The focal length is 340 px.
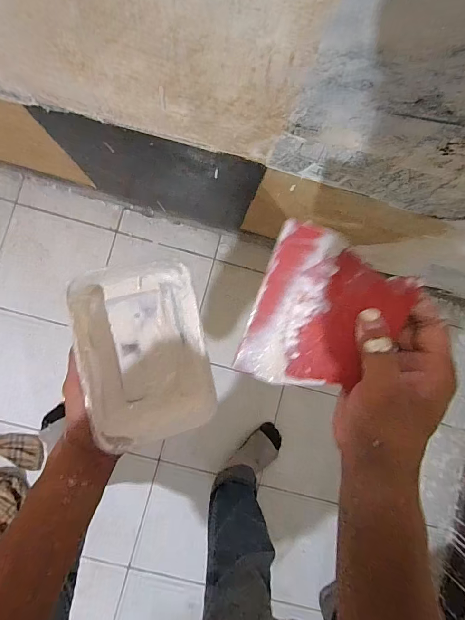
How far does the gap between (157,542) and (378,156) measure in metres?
1.140

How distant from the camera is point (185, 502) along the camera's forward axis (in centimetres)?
105.2

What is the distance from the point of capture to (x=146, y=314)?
0.362m

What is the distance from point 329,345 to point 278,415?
0.827 m

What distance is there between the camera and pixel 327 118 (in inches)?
13.86

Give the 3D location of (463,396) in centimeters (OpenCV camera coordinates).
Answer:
(75.9, 27.8, 116.3)

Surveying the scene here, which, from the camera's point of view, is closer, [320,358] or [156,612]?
[320,358]

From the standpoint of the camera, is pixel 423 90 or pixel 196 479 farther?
pixel 196 479

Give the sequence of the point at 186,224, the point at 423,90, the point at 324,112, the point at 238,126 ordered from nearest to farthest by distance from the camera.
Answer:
1. the point at 423,90
2. the point at 324,112
3. the point at 238,126
4. the point at 186,224

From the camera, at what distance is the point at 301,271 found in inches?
10.19

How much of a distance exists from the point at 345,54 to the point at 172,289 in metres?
0.266

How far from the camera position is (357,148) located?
0.394 m

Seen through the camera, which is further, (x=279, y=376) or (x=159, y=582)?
(x=159, y=582)

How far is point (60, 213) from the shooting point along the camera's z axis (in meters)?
0.995

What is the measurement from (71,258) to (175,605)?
104.6 cm

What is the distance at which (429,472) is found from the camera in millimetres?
1209

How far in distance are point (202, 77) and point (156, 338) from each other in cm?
28.1

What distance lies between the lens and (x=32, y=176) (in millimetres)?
973

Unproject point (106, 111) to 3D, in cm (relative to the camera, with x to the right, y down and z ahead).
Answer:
(-18.4, -29.0, 47.1)

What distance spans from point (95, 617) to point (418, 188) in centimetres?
131.7

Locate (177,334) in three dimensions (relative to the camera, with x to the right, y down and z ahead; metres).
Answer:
(-0.060, 0.024, 0.374)

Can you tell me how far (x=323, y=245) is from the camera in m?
0.251

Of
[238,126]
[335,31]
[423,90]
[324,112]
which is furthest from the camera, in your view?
[238,126]
